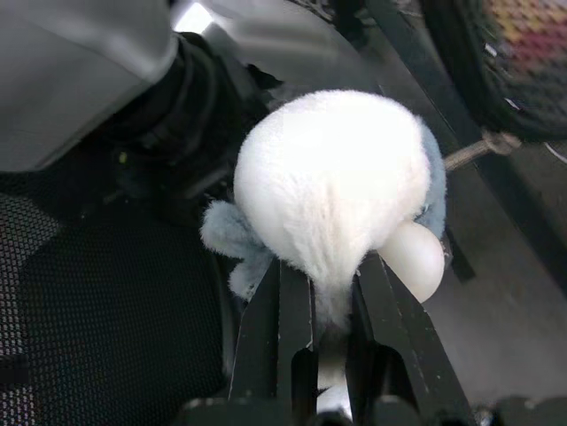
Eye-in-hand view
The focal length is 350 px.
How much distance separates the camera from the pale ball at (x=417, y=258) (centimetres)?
About 9.2 cm.
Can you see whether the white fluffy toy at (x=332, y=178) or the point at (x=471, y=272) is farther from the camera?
The point at (x=471, y=272) sits farther back.
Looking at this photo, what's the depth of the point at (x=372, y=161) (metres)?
0.079 m, roughly.
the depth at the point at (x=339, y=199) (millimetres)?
I'd estimate 73 mm.
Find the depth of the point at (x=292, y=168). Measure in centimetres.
The depth is 7.4 cm.
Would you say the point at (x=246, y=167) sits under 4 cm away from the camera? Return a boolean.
False
